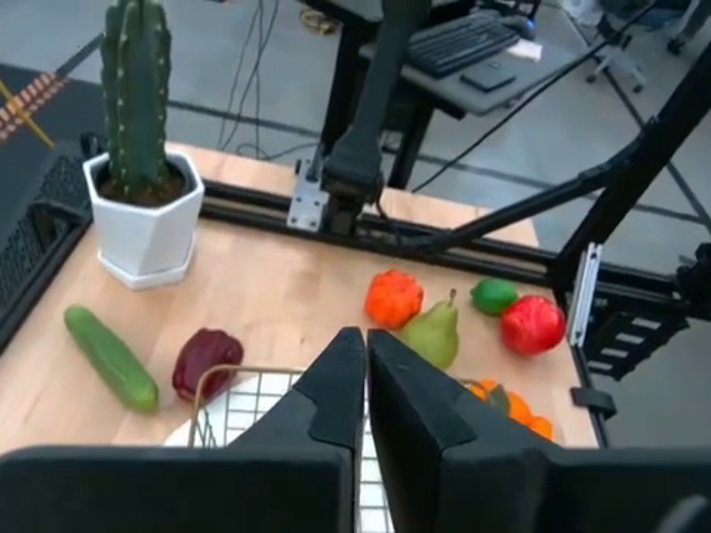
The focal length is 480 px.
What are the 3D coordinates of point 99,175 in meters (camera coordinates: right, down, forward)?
(-0.306, -0.109, 0.552)

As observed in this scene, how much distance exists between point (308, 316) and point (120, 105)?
1.122 feet

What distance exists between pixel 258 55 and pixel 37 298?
2899 millimetres

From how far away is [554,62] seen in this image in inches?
53.32

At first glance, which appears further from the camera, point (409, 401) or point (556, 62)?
point (556, 62)

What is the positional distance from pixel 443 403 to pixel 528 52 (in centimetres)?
148.8

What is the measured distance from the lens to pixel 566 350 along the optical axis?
2.352 feet

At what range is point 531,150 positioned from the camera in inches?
117.11

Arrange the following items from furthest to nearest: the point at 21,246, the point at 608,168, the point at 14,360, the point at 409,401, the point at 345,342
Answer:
the point at 21,246 > the point at 608,168 > the point at 14,360 > the point at 345,342 > the point at 409,401

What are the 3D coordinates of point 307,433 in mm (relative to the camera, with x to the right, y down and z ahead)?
(-6, 21, 61)

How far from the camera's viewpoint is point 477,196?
2.51 meters

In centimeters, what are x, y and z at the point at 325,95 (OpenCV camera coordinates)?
(-19.0, -104.2, 292.3)

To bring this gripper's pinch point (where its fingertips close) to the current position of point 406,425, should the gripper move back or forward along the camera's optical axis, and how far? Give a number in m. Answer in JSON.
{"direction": "back", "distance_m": 0.035}

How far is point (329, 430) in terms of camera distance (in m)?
0.06

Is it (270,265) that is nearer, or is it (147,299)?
(147,299)

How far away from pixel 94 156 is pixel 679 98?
45.76 inches

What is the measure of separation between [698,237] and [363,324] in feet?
9.01

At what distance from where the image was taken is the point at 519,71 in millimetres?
1238

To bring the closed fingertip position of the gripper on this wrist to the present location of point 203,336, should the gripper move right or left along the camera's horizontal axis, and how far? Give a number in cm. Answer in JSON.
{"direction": "left", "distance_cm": 17.1}

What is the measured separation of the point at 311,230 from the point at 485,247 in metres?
0.29

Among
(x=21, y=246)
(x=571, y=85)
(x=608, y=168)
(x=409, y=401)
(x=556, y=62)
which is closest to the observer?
(x=409, y=401)

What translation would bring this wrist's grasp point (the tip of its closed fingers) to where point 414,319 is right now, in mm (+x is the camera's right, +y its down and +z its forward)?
(73, 49, 525)

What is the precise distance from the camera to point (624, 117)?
143.50 inches

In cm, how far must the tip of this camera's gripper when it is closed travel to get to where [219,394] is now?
47.0

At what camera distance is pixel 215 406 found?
0.53m

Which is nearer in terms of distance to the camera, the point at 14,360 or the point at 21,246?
the point at 14,360

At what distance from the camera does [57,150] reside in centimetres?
113.7
